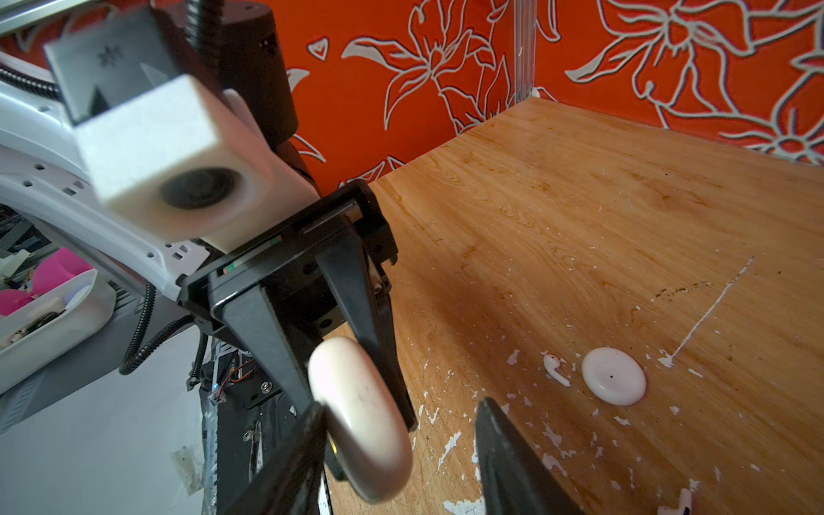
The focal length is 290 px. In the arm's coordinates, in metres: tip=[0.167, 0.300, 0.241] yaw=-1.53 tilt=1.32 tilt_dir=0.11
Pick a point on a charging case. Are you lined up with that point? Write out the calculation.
Charging case: at (361, 418)
Going straight down, the gripper lands at: (399, 414)
Error right in the image: about -0.011 m
Error up in the image: about -0.002 m
Image right, in the arm's axes = (cos(yaw), sin(yaw)) = (cos(-1.53), sin(-1.53)) = (0.041, -0.999)
Image up, in the arm's axes = (-sin(yaw), cos(yaw)) = (0.999, 0.041)
Move = error right * image right + error up * image up = -0.011 * (0.041, -0.999) + (-0.002) * (0.999, 0.041) = (-0.002, 0.011) m
Target = tip + move = (0.167, 0.300) + (-0.002, 0.011) = (0.165, 0.311) m
Length of the move = sqrt((-0.002)^2 + 0.011^2) = 0.011 m
Lined up (within 0.02 m)? 0.011 < 0.02, so yes
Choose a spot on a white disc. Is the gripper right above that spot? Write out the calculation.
White disc: at (613, 376)
Going straight down, the gripper lands at: (399, 414)
Error right in the image: about 0.148 m
Error up in the image: about 0.086 m
Image right, in the arm's axes = (cos(yaw), sin(yaw)) = (cos(-1.53), sin(-1.53)) = (0.041, -0.999)
Image up, in the arm's axes = (-sin(yaw), cos(yaw)) = (0.999, 0.041)
Move = error right * image right + error up * image up = 0.148 * (0.041, -0.999) + 0.086 * (0.999, 0.041) = (0.092, -0.144) m
Target = tip + move = (0.167, 0.300) + (0.092, -0.144) = (0.259, 0.156) m
Length of the move = sqrt(0.092^2 + (-0.144)^2) = 0.171 m
Lined up (within 0.02 m)? 0.171 >= 0.02, so no
